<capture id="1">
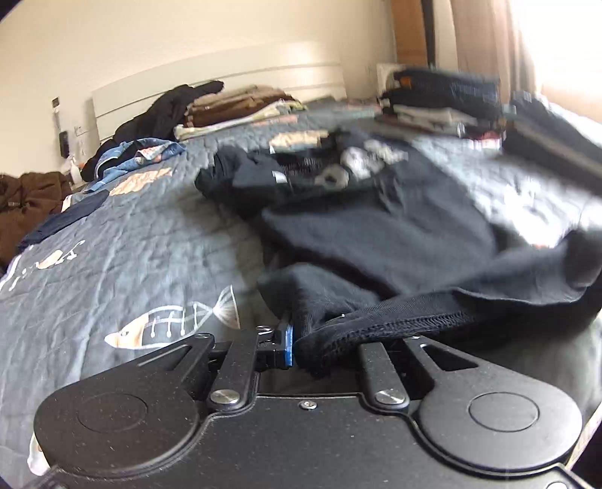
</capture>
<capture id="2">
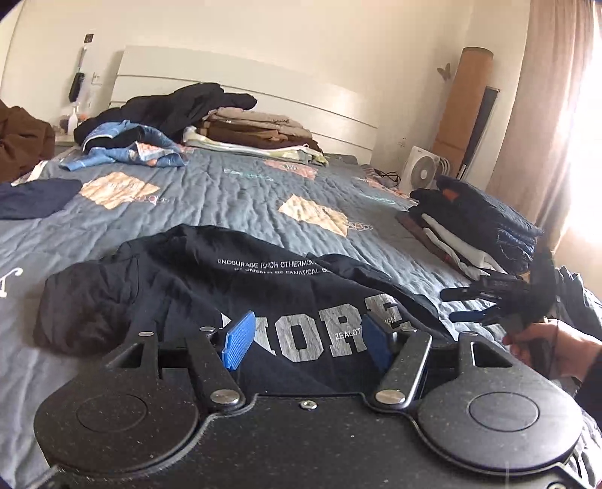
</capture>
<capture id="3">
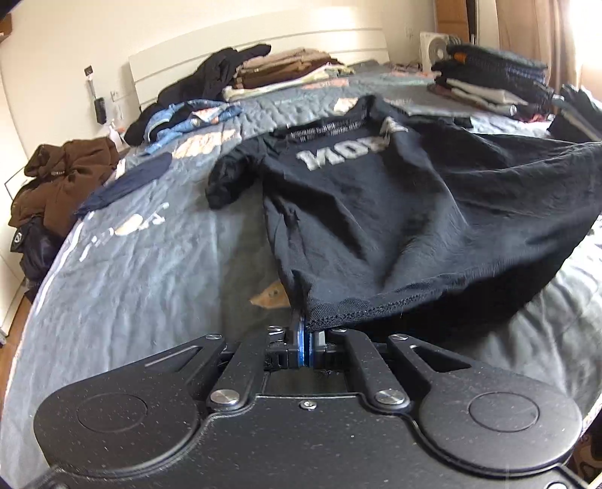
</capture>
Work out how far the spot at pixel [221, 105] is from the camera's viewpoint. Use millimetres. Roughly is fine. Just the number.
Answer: 1043
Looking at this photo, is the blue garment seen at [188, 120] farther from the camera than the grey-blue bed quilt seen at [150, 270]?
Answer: Yes
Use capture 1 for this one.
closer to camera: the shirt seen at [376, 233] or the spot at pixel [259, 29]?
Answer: shirt seen at [376, 233]
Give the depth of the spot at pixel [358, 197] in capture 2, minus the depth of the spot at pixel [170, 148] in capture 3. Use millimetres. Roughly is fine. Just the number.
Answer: 243
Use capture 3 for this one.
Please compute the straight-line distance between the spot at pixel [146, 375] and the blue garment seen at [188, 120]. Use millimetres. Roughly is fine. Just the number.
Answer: 1080
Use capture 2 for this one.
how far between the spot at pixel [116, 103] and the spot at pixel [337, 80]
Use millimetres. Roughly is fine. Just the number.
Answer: 1395
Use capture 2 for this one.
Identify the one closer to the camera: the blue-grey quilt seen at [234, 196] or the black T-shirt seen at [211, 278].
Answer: black T-shirt
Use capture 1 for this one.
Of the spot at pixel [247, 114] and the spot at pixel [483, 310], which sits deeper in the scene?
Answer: spot at pixel [247, 114]
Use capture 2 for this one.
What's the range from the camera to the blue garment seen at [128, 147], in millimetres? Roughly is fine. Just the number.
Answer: 767
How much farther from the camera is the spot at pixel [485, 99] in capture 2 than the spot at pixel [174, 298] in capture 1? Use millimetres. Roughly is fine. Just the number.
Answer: 1288
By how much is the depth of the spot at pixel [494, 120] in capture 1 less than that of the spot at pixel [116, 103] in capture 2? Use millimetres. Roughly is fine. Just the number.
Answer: 546
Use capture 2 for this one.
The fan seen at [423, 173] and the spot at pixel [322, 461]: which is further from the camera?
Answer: fan seen at [423, 173]
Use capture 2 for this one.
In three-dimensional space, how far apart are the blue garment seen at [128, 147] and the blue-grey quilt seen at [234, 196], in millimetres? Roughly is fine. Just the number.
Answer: 455
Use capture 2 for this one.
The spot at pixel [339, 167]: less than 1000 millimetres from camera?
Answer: No
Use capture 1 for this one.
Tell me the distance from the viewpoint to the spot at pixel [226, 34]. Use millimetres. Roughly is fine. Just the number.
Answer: 1421
